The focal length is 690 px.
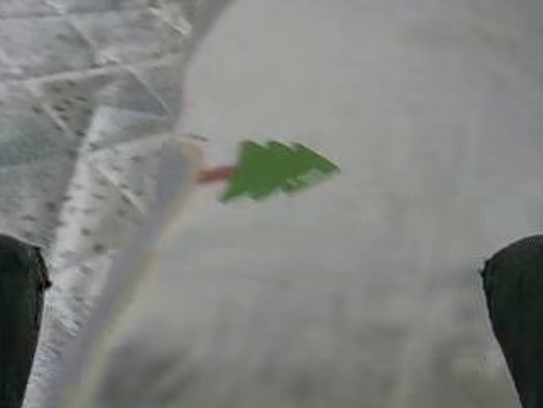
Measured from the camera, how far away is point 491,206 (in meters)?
0.261

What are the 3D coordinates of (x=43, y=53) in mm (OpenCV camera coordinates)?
(-196, -130, 580)

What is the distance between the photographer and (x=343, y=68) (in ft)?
1.099

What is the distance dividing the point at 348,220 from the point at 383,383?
6.3 cm

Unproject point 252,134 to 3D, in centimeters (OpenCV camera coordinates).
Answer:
(-0.9, -3.2, 31.5)

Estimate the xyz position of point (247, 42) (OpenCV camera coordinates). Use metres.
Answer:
(-0.014, -0.090, 0.385)

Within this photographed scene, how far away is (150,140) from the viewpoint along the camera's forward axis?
1.725 feet

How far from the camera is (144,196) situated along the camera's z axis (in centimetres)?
47.1

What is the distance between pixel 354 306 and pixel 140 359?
82 millimetres

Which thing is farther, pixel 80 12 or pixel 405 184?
pixel 80 12

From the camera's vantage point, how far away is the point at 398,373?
239 millimetres

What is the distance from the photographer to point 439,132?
0.290 m

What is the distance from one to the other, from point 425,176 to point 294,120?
6.9 centimetres

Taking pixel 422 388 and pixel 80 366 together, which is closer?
pixel 422 388

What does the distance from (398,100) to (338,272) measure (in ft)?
0.312

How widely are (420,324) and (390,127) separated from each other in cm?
9.2

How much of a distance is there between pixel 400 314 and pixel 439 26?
0.560 feet

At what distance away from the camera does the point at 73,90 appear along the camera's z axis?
0.549 meters

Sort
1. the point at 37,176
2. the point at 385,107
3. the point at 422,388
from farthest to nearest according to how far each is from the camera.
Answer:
the point at 37,176 → the point at 385,107 → the point at 422,388

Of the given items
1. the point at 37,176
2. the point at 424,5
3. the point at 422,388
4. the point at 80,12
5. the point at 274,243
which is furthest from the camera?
the point at 80,12

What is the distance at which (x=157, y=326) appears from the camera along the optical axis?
0.258m

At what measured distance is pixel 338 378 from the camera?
24.0cm
